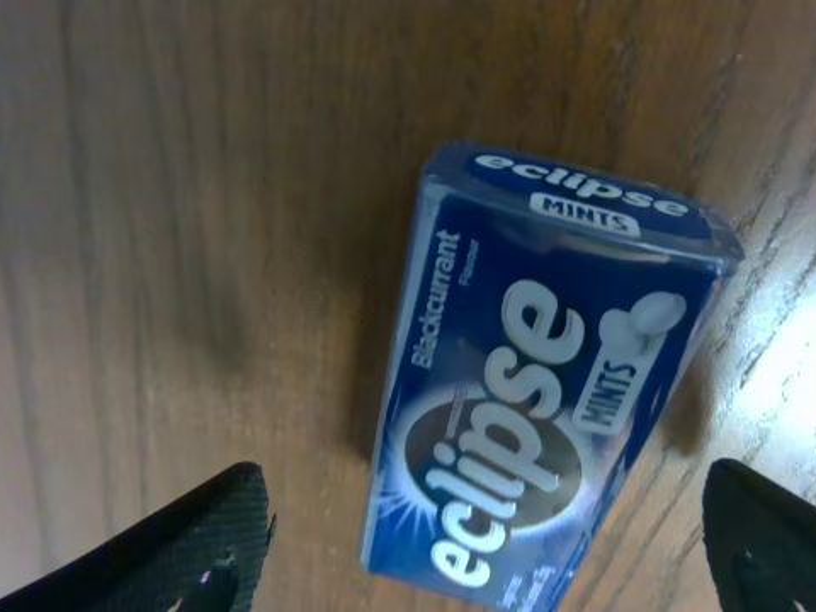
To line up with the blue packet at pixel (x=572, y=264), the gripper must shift right.
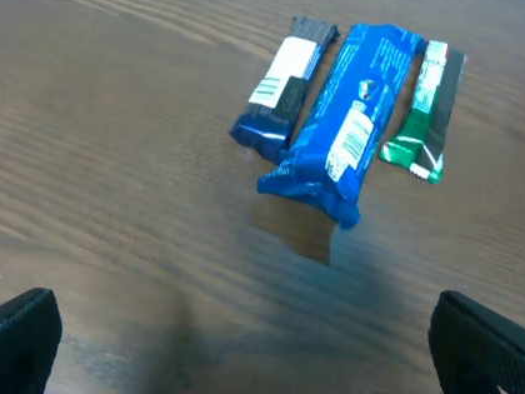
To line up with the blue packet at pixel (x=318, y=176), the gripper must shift right.
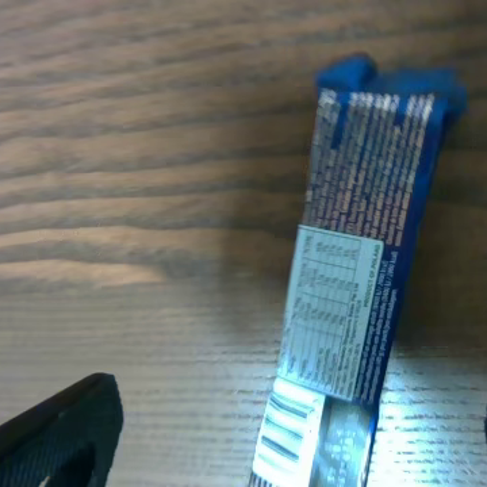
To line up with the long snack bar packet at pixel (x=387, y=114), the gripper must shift right.
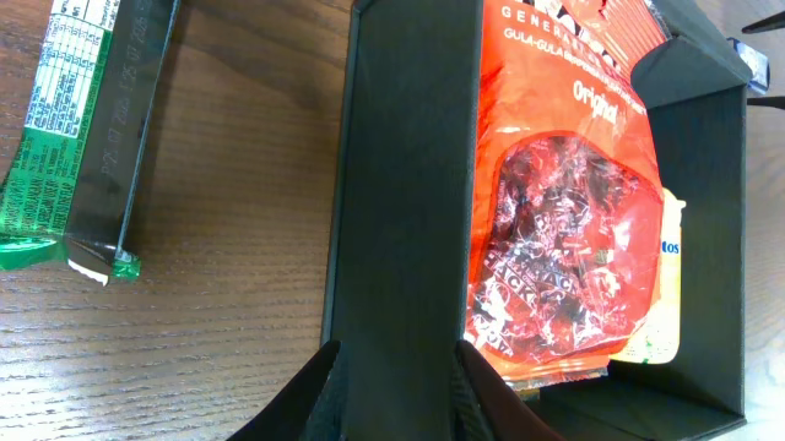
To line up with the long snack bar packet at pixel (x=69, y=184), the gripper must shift left.
